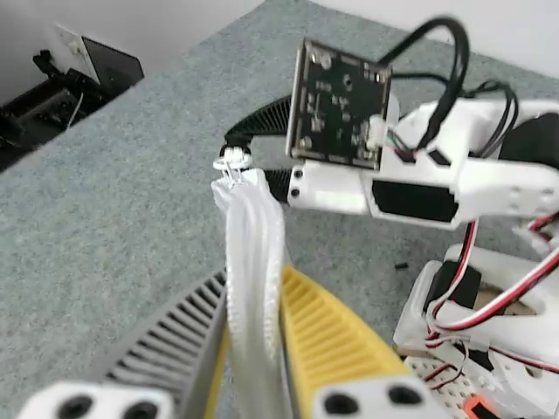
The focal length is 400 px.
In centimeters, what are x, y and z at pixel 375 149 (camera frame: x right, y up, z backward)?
(5.4, 2.8, -20.5)

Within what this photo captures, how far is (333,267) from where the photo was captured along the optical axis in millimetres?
419

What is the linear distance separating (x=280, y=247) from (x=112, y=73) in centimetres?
132.6

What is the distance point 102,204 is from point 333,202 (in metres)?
0.348

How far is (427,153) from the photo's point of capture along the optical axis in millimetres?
218

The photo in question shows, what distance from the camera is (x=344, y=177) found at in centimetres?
22.9

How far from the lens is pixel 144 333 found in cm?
9.0

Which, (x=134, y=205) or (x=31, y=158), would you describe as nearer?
(x=134, y=205)

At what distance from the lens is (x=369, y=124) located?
0.202 metres

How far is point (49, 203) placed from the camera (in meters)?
0.489

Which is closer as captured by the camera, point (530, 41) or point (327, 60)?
point (327, 60)

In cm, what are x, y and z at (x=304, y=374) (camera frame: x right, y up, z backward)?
(0.7, -3.6, -8.5)

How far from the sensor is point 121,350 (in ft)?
0.281

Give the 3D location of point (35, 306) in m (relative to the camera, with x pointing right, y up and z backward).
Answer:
(-0.236, -0.104, -0.401)

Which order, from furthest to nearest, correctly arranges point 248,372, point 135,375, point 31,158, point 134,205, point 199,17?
point 199,17
point 31,158
point 134,205
point 248,372
point 135,375

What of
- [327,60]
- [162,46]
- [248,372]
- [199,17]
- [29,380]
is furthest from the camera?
[162,46]

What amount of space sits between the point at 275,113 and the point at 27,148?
4.491ft

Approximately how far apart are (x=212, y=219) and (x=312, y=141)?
288 millimetres

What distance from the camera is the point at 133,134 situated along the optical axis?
56.9cm

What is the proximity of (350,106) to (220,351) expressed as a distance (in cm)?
14.0

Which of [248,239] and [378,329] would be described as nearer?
[248,239]

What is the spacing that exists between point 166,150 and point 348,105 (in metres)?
0.392

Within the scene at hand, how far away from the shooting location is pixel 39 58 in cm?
137.8
